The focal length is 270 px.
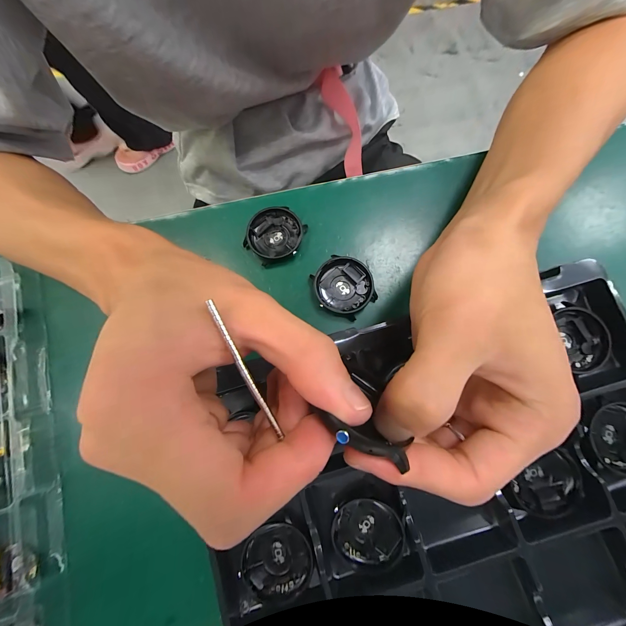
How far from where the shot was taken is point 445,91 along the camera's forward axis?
1.275m

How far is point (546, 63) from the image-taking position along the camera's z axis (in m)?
0.206

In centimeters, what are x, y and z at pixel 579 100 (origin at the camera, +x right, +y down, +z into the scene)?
(16.5, -13.2, 16.8)

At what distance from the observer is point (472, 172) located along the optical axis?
222 millimetres

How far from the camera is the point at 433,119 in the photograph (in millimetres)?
1272

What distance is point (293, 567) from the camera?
17.3cm

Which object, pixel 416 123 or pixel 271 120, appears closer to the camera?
pixel 271 120

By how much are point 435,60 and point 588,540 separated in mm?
1817

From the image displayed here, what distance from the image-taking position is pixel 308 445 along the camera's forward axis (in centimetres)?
9.1

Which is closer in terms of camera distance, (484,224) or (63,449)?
(484,224)

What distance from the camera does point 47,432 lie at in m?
0.198

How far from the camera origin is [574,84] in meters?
0.174

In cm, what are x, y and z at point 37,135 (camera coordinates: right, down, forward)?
(-22.8, -14.7, 22.3)

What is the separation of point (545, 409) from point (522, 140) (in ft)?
0.550

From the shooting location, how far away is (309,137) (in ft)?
1.272

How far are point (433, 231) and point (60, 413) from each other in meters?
0.333

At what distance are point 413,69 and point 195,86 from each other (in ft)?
5.138

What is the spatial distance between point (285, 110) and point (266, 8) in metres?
0.177

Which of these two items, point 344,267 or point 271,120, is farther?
point 271,120

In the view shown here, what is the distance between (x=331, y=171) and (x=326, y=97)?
0.319 ft

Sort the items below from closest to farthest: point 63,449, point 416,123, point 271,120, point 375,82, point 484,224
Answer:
point 484,224 < point 63,449 < point 271,120 < point 375,82 < point 416,123

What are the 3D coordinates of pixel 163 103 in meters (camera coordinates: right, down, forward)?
(-0.144, -0.202, 0.259)

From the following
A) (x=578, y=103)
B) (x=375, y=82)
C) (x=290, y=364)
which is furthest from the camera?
(x=375, y=82)
